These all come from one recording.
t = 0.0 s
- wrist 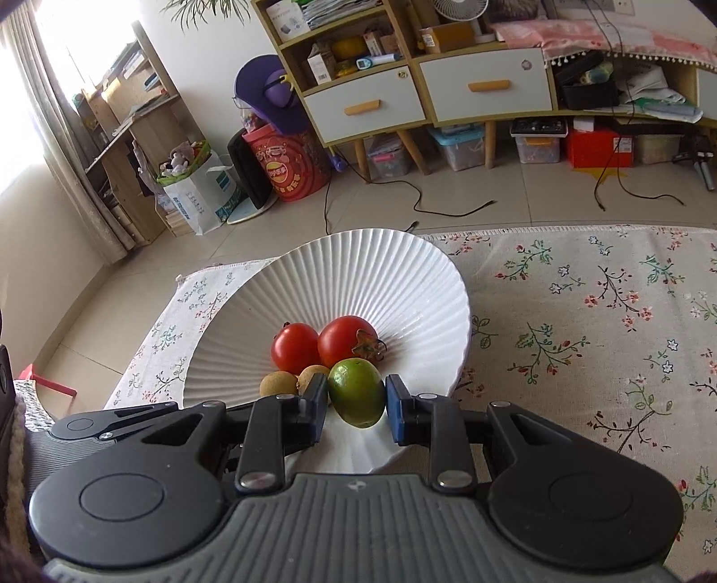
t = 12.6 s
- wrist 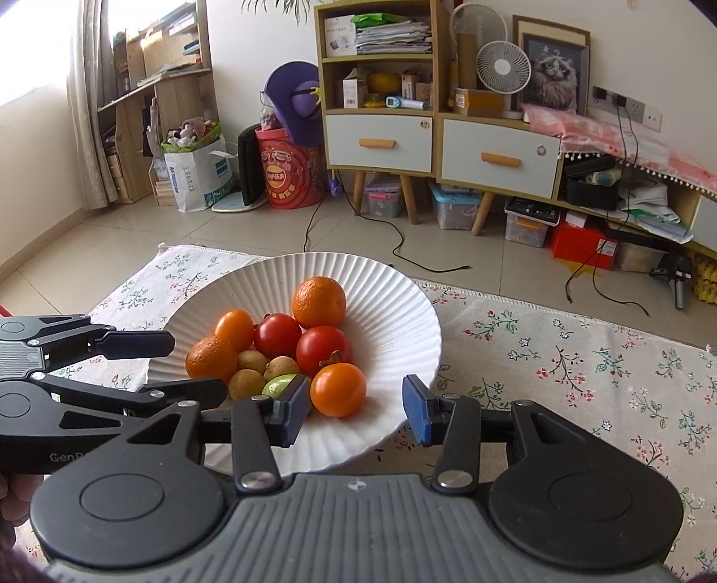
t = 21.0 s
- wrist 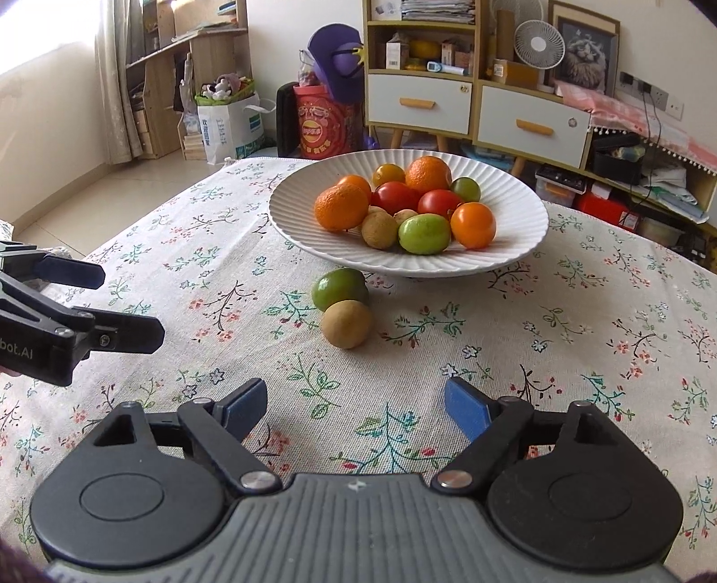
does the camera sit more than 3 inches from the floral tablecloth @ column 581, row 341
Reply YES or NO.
YES
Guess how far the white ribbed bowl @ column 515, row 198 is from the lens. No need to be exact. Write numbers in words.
nine inches
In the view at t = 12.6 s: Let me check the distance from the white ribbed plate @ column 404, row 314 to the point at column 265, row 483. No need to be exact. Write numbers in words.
eight inches
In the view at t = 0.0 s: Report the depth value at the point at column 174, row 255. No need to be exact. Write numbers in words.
fifty-nine inches
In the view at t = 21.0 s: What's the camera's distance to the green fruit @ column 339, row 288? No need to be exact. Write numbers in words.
seven inches
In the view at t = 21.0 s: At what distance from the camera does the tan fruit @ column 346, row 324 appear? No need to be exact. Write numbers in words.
seven inches
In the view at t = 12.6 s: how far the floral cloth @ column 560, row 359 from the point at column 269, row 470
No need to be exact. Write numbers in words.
ten inches
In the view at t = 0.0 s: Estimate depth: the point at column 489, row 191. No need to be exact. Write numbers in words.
thirty-four inches
